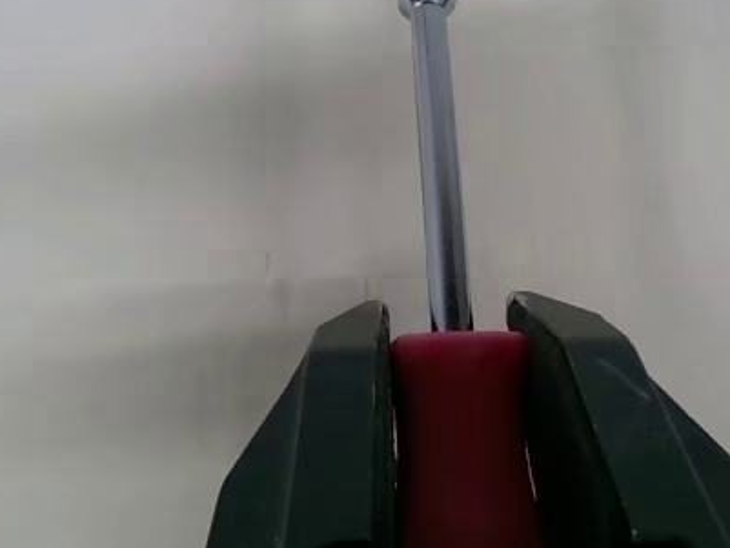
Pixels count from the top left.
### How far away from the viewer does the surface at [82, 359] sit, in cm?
13.1cm.

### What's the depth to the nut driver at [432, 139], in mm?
100mm.

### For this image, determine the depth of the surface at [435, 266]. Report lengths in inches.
3.9in.

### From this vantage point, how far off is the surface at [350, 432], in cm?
6.7cm.

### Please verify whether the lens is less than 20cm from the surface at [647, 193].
Yes.

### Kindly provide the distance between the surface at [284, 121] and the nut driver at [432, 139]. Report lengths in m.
0.060m.

